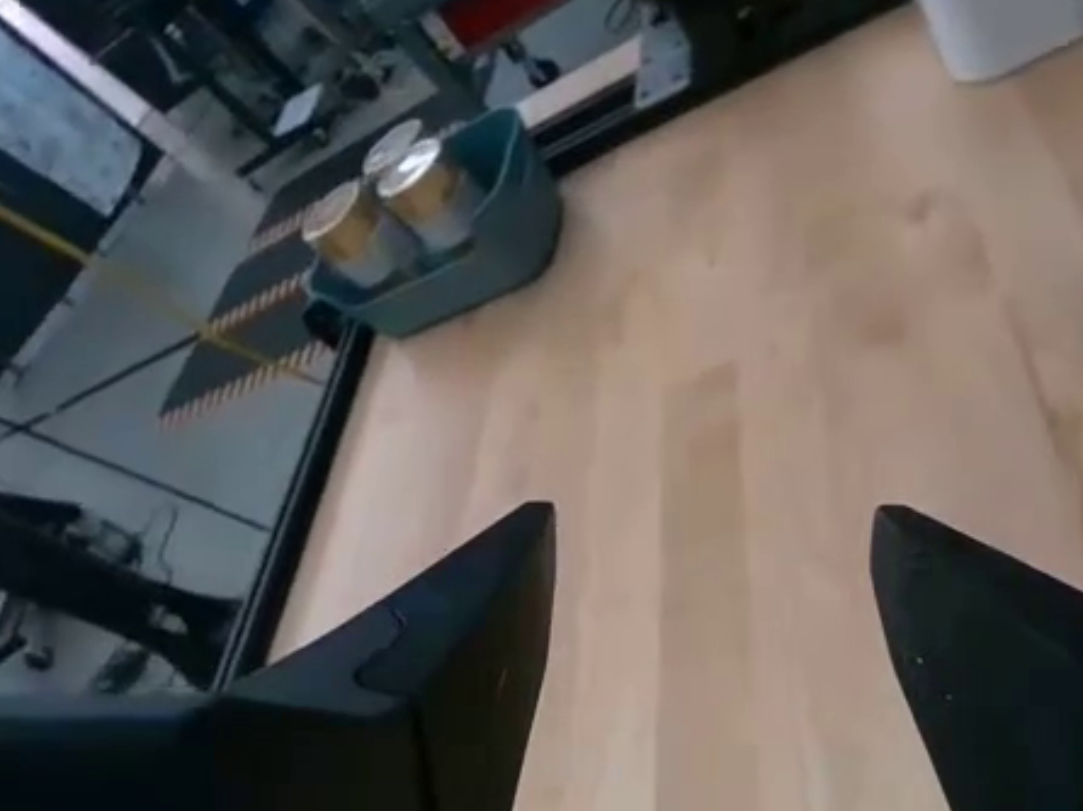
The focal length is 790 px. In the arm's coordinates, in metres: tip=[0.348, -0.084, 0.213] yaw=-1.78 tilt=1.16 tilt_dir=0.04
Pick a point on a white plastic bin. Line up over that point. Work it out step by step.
White plastic bin: at (1006, 13)
Going straight down, the gripper lands: below the picture
Offset right in the picture ≈ 0.127 m
Offset up in the picture ≈ 0.393 m
Picture right, in the arm's axes = (cos(yaw), sin(yaw)) = (cos(-1.78), sin(-1.78)) = (-0.208, -0.978)
Picture up, in the arm's axes = (-sin(yaw), cos(yaw)) = (0.978, -0.208)
Move = offset right · picture right + offset up · picture up = 0.127 · (-0.208, -0.978) + 0.393 · (0.978, -0.208) = (0.358, -0.206) m
Goal = tip + move = (0.348, -0.084) + (0.358, -0.206) = (0.706, -0.290) m
Distance to move = √(0.358² + (-0.206)²) = 0.413 m
Lined up to begin with (within 0.02 m)? 0.413 ≥ 0.02, so no
